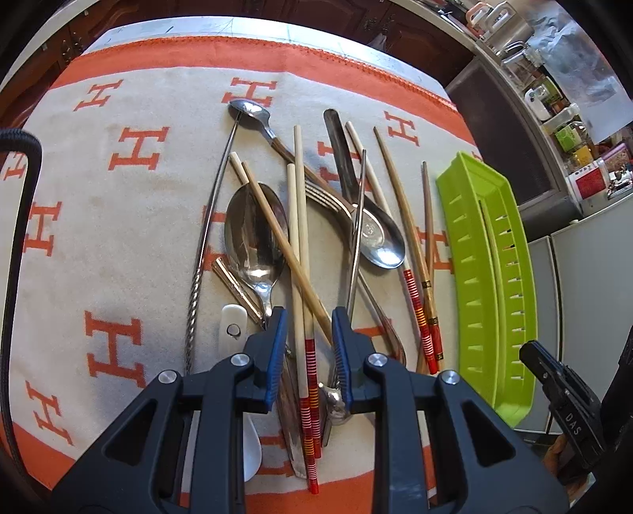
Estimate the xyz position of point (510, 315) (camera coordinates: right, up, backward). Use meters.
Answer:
(0.229, -0.076, -0.200)

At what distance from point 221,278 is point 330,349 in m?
0.08

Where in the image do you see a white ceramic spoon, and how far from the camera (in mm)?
[234,328], 105 mm

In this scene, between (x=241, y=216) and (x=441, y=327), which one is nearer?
(x=241, y=216)

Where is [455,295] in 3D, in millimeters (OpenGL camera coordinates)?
(130, -42, -188)

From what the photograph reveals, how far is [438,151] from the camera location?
0.799 ft

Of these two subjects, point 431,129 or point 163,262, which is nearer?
point 163,262

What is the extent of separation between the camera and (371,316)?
0.16 metres

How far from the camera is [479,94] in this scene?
53.3 centimetres

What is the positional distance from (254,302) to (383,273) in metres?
0.09

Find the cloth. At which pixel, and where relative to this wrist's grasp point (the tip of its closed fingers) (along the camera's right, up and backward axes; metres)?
(118, 237), offset (-0.119, 0.042, 0.013)

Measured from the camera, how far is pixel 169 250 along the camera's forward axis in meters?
0.13

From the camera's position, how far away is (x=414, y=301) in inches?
6.39

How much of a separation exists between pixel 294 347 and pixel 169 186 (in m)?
0.13

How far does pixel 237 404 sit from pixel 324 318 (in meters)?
0.08

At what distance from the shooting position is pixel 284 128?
0.587ft

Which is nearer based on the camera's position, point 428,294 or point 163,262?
point 163,262

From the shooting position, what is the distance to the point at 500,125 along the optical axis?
48.9cm

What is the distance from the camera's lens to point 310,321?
13.6 cm
